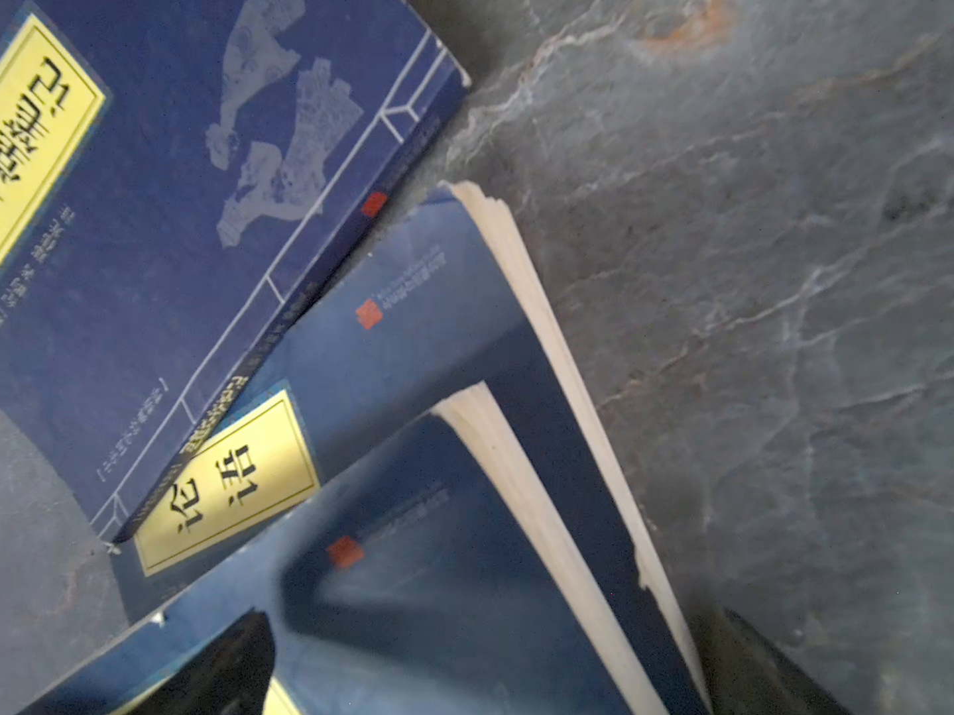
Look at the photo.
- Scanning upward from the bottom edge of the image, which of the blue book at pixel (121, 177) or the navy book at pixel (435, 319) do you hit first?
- the navy book
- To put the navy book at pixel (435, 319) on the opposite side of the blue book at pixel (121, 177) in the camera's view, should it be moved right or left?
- left
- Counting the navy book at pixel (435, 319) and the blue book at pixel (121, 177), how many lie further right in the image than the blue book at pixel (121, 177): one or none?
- one
